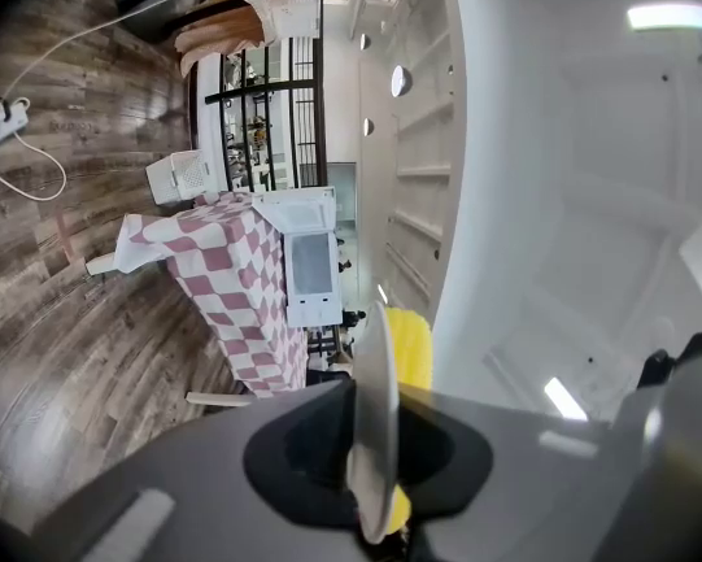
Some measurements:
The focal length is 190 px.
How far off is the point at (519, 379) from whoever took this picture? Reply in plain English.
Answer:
Relative to the camera, the point at (519, 379) sits at a depth of 2.15 m.
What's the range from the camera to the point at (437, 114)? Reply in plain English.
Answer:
Measured from the camera, the point at (437, 114) is 3.18 m away.
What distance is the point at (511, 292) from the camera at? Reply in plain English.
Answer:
The camera is separated from the point at (511, 292) by 2.19 m.
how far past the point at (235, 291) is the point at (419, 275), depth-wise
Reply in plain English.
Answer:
The point at (419, 275) sits deeper in the scene than the point at (235, 291), by 4.57 m.
